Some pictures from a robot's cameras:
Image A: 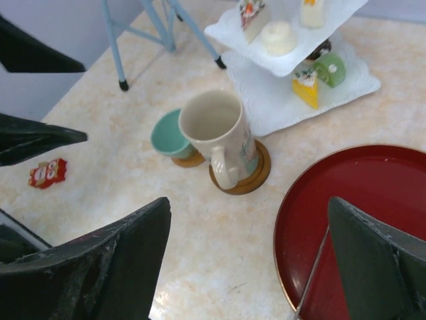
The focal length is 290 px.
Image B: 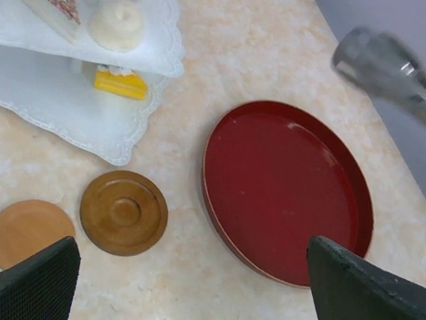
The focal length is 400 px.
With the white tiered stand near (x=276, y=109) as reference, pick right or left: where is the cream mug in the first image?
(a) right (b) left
(b)
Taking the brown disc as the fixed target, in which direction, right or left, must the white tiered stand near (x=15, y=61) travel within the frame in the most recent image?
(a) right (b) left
(a)
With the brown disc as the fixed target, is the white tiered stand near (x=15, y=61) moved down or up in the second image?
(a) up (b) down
(b)
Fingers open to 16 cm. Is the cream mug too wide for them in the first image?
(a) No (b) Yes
(a)
